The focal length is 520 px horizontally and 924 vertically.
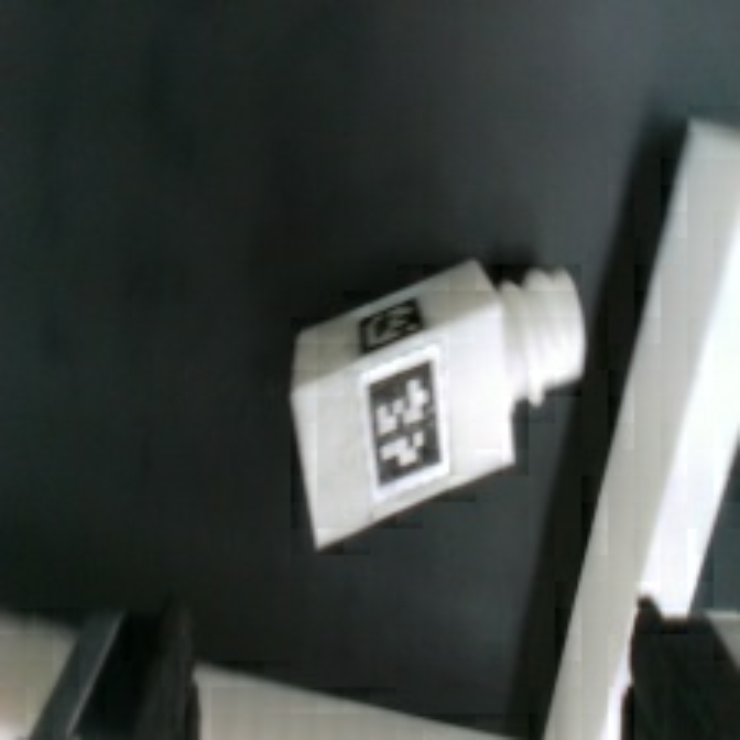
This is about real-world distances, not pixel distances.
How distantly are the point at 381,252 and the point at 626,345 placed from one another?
9.1 centimetres

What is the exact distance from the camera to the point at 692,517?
17.0cm

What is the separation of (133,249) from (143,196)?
0.010 metres

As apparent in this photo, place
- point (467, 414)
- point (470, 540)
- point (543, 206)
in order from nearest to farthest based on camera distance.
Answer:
1. point (467, 414)
2. point (543, 206)
3. point (470, 540)

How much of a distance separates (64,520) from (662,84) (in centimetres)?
22.1

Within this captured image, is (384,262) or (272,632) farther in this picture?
(272,632)

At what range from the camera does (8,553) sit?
184 millimetres

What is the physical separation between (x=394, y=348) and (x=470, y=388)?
0.078 feet

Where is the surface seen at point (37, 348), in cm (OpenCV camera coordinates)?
(-11.1, -0.3, 17.2)

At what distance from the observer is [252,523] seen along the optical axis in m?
0.191

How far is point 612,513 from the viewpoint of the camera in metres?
0.188

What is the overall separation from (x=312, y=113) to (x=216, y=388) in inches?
2.45

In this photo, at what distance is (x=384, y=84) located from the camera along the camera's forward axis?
0.165 metres

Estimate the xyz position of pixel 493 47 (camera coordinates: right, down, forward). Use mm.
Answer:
(38, -57, 166)

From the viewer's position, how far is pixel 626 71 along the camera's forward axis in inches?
6.73

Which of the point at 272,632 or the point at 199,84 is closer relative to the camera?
the point at 199,84

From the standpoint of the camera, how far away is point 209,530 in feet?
0.624

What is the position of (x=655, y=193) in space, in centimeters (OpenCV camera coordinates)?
(9.6, -3.3, 18.0)

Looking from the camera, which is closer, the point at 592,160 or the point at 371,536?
the point at 592,160

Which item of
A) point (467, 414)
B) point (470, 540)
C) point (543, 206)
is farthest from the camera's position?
point (470, 540)

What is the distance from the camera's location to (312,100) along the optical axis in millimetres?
165

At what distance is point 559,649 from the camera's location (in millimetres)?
212

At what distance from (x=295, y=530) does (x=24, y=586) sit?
0.318 feet
